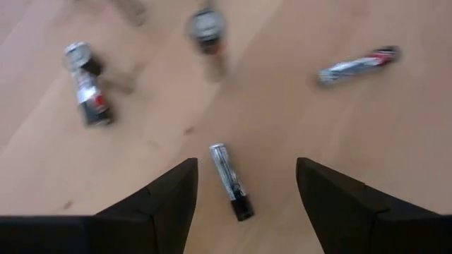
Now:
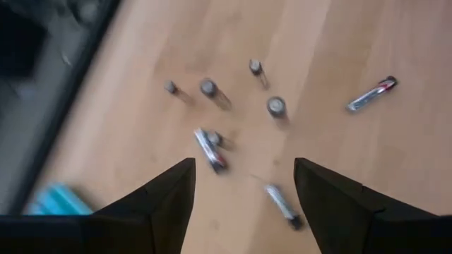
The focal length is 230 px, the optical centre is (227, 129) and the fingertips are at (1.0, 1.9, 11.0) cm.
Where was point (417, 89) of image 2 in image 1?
[418, 77]
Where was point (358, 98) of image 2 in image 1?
[339, 64]
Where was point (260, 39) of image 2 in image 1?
out of view
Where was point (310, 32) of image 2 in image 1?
out of view
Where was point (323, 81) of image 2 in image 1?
[297, 26]
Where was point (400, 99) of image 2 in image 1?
[392, 83]
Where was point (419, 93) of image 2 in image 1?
[417, 82]
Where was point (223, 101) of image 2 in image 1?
[130, 4]
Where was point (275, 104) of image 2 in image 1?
[209, 23]
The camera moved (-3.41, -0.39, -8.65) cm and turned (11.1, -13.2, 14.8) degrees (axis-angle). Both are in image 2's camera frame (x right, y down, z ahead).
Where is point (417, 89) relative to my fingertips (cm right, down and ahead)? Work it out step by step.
Same point in image 1: (418, 77)
Lens distortion: small
Corrected for the turn = (418, 77) rotated by (-11.1, 13.2, -14.8) degrees = (495, 52)
Disparity in x = 495 − 417 = 78 px
Pixels from centre = 495 − 227 = 268 px
Depth = (focal length × move right − pixels from centre × move ahead) / disparity = (230 × (-3.41) − 268 × (-8.65)) / 78 = (-784.3 − (-2318.2)) / 78 = 1533.9 / 78 = 19.7 cm
Right of the camera ≈ 16.5 cm
Down from the camera ≈ -3.4 cm
From the fingertips = (right, down, depth) − fingertips = (16.5, -3.4, 19.7) − (1.0, 1.9, 11.0) = (15.5, -5.3, 8.7) cm
Between the fingers? no
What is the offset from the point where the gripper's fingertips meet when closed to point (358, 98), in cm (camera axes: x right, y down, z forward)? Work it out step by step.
Same point in image 1: (339, 64)
Lens distortion: small
Corrected for the turn = (339, 64) rotated by (-11.1, 13.2, -14.8) degrees = (388, 68)
Disparity in x = 388 − 358 = 30 px
Pixels from centre = 388 − 227 = 161 px
Depth = (focal length × move right − pixels from centre × move ahead) / disparity = (230 × (-3.41) − 161 × (-8.65)) / 30 = (-784.3 − (-1392.65)) / 30 = 608.35 / 30 = 20.3 cm
Right of the camera = (x − centre x) × depth / focal length = (358 − 227) × 20.3 / 230 = 11.6 cm
Down from the camera = (y − centre y) × depth / focal length = (98 − 129) × 20.3 / 230 = -2.7 cm
From the fingertips = (right, down, depth) − fingertips = (11.6, -2.7, 20.3) − (1.0, 1.9, 11.0) = (10.6, -4.6, 9.3) cm
Between the fingers? no
